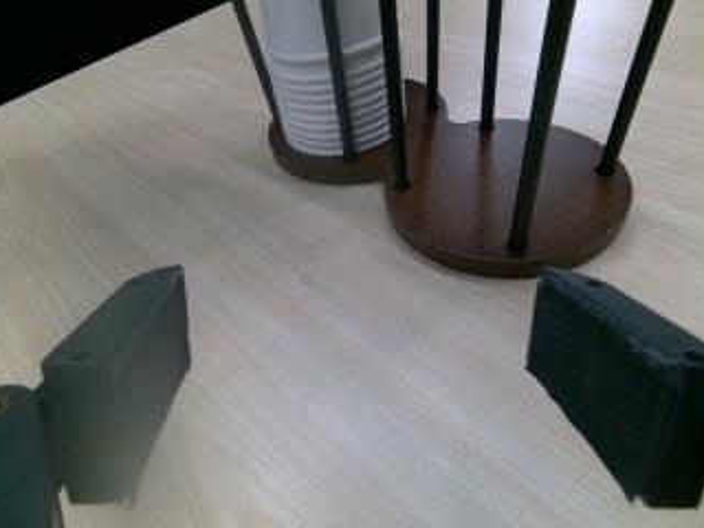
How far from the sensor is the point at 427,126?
26.8 centimetres

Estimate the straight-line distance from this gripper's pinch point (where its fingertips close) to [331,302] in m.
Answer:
0.09

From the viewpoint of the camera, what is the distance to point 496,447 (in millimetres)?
153

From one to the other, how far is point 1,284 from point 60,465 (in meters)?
0.23

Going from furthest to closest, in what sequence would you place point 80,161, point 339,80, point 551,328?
point 80,161, point 339,80, point 551,328

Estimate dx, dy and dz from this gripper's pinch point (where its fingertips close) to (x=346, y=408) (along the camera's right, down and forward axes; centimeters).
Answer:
(-0.2, 4.2, 5.5)

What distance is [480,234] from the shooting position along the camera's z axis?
205 mm

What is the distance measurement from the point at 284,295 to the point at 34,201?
0.20 m

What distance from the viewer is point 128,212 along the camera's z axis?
0.888ft

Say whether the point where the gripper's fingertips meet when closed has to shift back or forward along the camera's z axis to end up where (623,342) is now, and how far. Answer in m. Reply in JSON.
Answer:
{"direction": "back", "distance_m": 0.037}

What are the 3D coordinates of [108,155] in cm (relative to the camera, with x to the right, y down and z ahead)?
(-17.1, -7.7, 32.3)

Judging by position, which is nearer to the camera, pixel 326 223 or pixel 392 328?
pixel 392 328

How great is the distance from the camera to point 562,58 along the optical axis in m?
0.14

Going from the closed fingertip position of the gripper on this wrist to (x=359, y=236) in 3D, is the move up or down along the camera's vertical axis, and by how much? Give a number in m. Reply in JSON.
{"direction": "up", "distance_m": 0.022}

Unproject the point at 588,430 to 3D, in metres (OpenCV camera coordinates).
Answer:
(0.041, 0.029, 0.085)

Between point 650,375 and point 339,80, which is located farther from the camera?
point 339,80

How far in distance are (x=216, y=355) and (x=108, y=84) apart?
1.125ft

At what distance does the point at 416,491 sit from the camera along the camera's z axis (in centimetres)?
14.6

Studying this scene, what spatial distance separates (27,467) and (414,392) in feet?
0.44

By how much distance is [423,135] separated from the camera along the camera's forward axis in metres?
0.26

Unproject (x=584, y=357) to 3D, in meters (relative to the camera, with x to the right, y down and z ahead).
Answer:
(0.040, 0.016, 0.085)

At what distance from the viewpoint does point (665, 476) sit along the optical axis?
7.1cm

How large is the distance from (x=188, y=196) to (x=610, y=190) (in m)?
0.21

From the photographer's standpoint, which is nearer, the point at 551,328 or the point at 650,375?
the point at 650,375

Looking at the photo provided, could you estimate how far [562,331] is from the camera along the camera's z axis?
9.1cm

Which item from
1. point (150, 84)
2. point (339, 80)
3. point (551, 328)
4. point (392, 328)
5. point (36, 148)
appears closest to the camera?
point (551, 328)

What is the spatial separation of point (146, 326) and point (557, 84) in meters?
0.13
